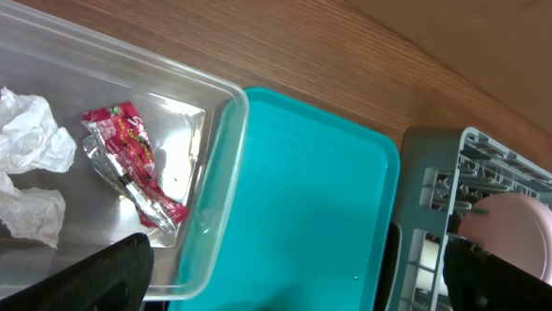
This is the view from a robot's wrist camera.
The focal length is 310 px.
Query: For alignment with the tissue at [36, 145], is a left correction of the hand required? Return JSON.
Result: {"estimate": true}
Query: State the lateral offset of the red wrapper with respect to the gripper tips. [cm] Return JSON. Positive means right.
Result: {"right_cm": -17.2}
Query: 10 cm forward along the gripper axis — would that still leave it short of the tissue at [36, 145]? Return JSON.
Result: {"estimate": true}
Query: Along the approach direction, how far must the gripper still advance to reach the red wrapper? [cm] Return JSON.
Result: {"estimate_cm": 19.6}
